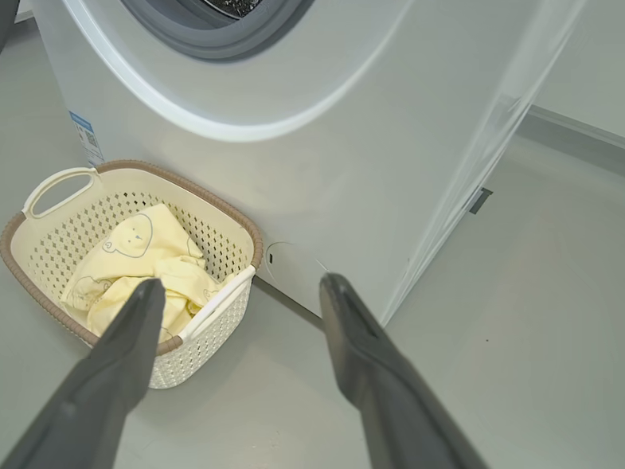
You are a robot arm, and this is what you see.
Is the spot at pixel 200,440 nearer to the point the photo was taken from than the spot at pixel 252,353? (yes/no) Yes.
what depth is the spot at pixel 11,404 at
Measure in cm. Answer in a sentence. It's 40.9 centimetres away.
Identify whichever of the spot at pixel 219,447 and the spot at pixel 584,279 lies farther from the camera. Answer in a sentence. It's the spot at pixel 584,279.
